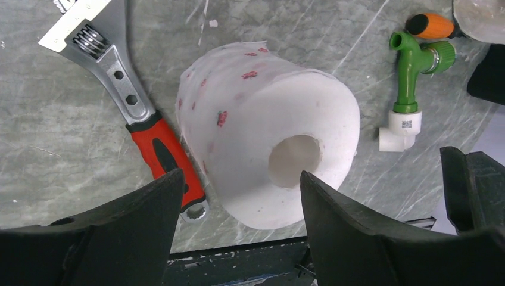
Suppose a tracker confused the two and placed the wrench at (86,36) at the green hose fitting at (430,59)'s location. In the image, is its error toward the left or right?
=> Right.
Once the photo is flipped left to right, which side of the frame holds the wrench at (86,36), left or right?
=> Right.
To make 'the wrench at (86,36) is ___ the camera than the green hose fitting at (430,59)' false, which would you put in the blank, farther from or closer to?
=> Farther from.
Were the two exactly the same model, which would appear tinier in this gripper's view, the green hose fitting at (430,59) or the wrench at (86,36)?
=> The green hose fitting.
